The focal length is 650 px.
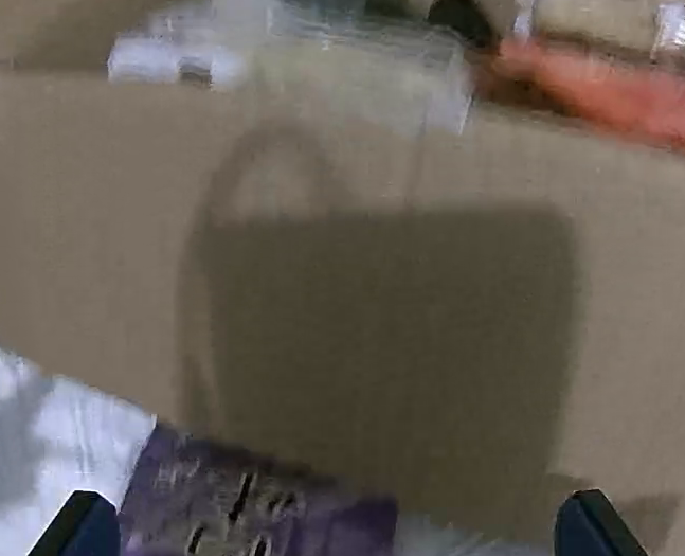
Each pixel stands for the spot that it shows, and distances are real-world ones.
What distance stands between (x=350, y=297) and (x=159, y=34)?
0.304ft

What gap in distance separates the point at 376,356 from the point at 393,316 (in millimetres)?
13

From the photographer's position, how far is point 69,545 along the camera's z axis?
90 millimetres

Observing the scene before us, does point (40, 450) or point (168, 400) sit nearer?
point (168, 400)

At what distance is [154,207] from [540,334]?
106 millimetres

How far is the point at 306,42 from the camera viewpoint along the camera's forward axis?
16.3cm

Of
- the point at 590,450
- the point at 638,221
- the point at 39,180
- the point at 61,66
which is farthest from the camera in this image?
the point at 61,66

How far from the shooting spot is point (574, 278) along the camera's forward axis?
0.139 m

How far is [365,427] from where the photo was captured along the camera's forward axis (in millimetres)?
175

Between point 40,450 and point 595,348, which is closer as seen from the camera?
point 595,348

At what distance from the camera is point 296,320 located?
0.169 m

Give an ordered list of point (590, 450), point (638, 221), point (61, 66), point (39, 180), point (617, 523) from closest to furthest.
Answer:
point (617, 523) < point (638, 221) < point (590, 450) < point (39, 180) < point (61, 66)

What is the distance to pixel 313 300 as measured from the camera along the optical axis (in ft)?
0.541

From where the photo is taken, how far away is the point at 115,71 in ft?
0.565

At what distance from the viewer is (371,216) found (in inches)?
5.95

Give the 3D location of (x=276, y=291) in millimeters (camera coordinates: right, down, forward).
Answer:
(-17, 3, 168)

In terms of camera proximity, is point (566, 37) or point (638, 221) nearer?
point (638, 221)

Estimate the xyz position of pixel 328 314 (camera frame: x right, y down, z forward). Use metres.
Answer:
(-0.003, 0.009, 0.165)

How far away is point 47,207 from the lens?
18.8cm

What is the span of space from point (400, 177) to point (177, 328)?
0.270 feet

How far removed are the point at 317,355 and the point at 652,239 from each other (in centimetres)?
8.9

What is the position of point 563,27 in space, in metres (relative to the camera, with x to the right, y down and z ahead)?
(0.086, -0.099, 0.232)

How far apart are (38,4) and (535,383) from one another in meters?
0.220
